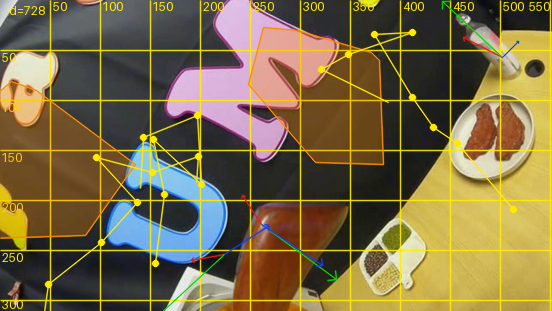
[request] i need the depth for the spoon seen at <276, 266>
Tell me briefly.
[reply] Approximately 8.2cm.
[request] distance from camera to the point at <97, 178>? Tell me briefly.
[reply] About 58.3cm.
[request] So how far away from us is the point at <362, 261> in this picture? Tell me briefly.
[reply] That's 60.8cm.
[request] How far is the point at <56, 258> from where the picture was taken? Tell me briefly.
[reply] It's roughly 50.8cm from the lens.
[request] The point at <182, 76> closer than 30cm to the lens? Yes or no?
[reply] no
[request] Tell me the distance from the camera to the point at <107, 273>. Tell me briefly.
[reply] The point at <107, 273> sits about 55.3cm away.
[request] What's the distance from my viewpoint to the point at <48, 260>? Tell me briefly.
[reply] About 49.7cm from the camera.
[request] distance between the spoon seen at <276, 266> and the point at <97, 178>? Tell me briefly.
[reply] About 67.2cm apart.
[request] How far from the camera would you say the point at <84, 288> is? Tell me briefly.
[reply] I'd say 51.8cm.
